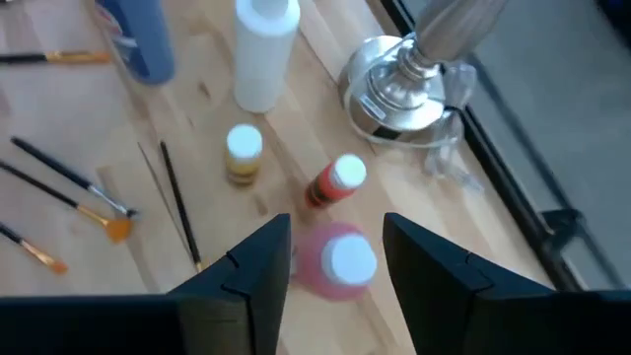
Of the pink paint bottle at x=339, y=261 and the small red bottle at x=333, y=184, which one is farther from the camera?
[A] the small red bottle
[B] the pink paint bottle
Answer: A
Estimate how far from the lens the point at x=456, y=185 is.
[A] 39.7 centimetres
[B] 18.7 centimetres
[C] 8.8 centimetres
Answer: A
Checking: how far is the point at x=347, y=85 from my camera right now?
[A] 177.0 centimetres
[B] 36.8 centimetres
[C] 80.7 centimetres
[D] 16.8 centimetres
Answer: B
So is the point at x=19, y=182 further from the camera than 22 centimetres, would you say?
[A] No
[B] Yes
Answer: B
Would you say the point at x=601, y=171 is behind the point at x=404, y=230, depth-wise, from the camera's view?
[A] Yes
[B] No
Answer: A
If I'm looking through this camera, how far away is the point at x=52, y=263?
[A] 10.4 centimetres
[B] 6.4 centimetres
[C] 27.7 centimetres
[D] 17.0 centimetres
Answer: C
